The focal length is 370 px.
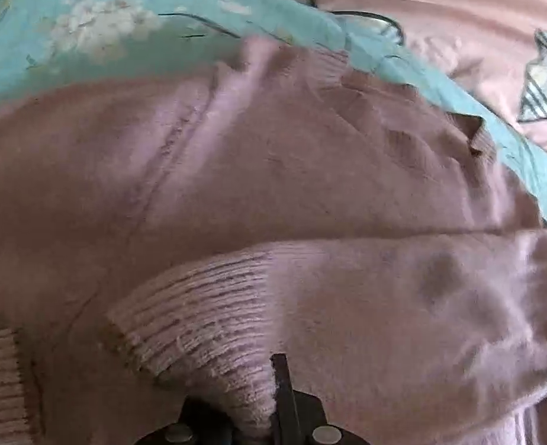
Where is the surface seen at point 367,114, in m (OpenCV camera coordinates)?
(0.072, -0.084, 0.269)

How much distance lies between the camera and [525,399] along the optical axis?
0.782ft

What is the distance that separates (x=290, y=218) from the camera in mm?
226

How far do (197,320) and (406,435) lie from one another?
0.545 ft

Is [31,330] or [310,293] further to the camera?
[310,293]

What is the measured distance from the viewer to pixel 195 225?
0.20 m

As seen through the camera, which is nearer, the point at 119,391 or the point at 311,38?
the point at 119,391

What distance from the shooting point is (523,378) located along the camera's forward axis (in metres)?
0.25

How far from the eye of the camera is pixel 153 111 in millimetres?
192

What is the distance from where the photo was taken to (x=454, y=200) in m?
0.29

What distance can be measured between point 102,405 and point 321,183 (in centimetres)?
18.6

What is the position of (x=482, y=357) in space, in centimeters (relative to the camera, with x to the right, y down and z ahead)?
(16.0, 9.6, 23.3)

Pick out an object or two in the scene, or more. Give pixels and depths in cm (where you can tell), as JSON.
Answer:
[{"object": "ribbed cuff", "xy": [200, 334]}, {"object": "fuzzy pink sweater", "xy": [260, 180], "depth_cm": 22.5}]

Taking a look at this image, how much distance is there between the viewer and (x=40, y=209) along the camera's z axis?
15.8 cm

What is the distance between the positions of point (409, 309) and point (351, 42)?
24.1cm

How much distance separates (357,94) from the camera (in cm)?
27.1

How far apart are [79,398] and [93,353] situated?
22 millimetres
